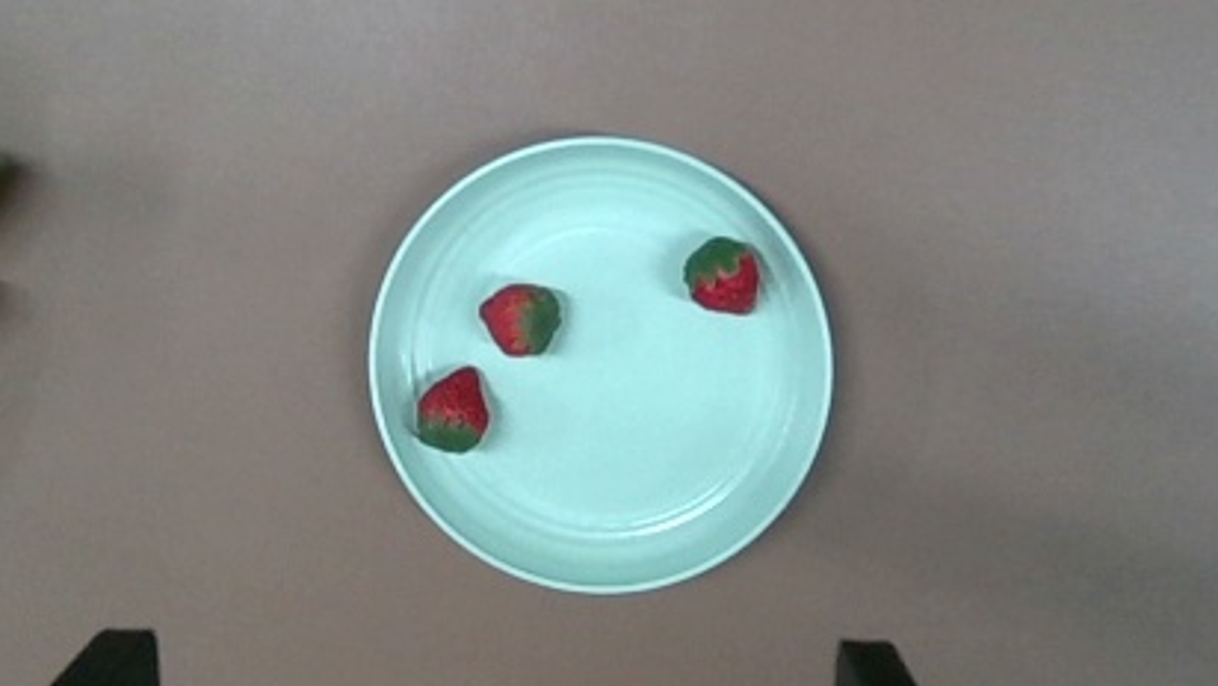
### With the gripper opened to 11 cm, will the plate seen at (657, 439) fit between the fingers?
nope

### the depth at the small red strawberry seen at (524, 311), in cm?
48.4 cm

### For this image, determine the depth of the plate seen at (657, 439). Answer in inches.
20.3 in

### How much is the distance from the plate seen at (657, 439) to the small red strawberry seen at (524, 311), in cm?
8.8 cm

